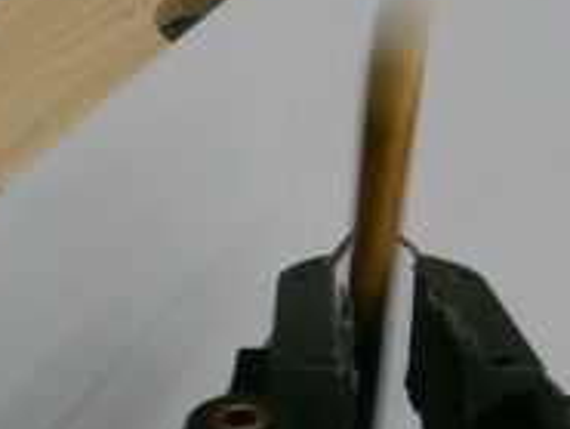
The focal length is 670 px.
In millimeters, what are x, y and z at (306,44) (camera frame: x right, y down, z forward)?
(11, -81, 328)

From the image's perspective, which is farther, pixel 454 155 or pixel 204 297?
pixel 454 155

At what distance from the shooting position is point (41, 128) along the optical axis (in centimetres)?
30.9

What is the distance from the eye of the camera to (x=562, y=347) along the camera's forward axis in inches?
9.86

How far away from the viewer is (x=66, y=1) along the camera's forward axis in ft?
1.17

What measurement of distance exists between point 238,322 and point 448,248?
92 millimetres

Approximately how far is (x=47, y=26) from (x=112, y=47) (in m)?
0.03

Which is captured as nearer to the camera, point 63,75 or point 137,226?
point 137,226

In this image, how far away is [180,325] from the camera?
0.24m

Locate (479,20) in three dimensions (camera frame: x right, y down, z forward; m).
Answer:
(0.102, -0.102, 0.356)

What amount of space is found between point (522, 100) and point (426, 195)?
0.08m

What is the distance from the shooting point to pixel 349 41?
33.4 cm

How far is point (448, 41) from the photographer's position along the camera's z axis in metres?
0.34

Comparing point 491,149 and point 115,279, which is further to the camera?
point 491,149

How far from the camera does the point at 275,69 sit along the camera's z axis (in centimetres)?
31.7

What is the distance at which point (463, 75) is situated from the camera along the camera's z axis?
330 mm

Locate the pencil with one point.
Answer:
(383, 134)

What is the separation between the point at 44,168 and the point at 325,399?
0.22 meters
